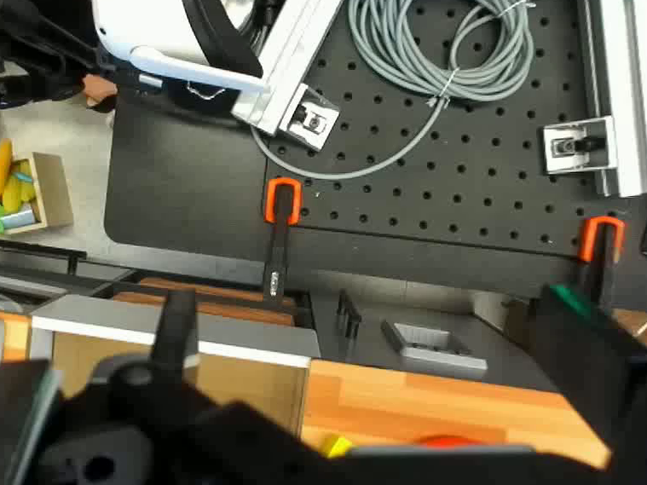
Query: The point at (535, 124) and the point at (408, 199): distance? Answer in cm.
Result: 12.1 cm
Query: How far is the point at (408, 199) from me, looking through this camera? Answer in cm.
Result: 54.0 cm
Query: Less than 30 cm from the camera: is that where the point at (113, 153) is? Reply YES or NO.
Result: NO
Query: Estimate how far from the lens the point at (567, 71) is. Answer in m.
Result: 0.536 m
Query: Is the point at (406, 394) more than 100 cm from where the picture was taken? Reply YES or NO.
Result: NO
